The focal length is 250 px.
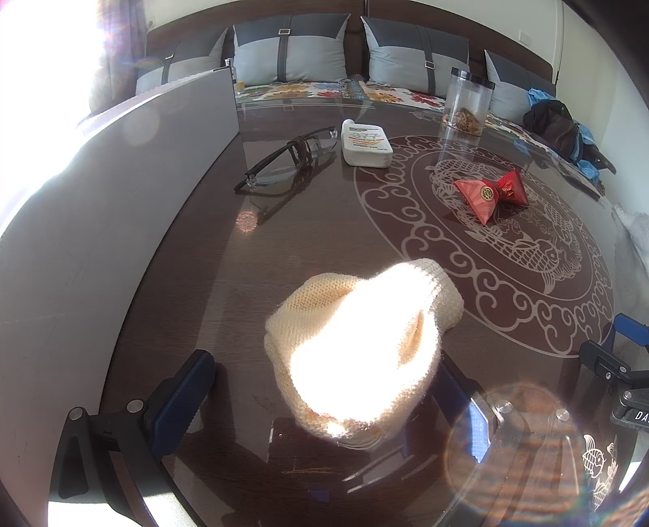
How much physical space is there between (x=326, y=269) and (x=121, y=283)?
13.0 centimetres

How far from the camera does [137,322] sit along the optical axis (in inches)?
4.88

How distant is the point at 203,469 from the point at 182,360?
0.189ft

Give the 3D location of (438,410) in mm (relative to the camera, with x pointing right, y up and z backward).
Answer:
(57, -61, -97)

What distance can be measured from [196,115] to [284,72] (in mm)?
986

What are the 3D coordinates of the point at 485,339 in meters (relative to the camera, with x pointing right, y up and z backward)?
(0.095, -0.033, -0.117)

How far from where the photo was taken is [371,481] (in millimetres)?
80

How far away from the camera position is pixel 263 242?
0.160 m

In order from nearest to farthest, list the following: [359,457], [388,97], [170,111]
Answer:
[359,457] → [170,111] → [388,97]

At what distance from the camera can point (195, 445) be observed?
8.7 cm

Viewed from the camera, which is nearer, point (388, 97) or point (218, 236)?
point (218, 236)

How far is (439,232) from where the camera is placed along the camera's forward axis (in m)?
0.167

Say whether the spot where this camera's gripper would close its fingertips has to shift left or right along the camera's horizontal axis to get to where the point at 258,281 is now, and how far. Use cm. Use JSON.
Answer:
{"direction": "left", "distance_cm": 3.4}

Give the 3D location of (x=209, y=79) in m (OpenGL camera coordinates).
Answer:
(-0.111, 0.208, -0.177)

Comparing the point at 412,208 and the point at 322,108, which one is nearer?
the point at 412,208

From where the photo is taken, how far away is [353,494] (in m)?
0.077

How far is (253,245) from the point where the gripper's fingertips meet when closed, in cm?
7.7

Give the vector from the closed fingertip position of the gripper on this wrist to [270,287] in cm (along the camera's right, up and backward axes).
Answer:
(-2.6, 3.1, -0.9)

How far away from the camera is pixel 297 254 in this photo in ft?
0.504

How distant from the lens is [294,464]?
0.086m

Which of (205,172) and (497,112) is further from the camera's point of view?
(497,112)

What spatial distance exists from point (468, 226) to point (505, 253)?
0.038m

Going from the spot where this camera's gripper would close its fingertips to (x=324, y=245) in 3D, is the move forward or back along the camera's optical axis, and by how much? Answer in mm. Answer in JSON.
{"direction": "forward", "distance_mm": 27}

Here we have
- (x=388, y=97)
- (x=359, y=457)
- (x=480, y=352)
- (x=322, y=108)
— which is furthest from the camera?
(x=388, y=97)

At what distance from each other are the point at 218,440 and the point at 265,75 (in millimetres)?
1234

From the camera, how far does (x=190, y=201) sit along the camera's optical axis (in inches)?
7.57

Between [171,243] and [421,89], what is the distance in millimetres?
1217
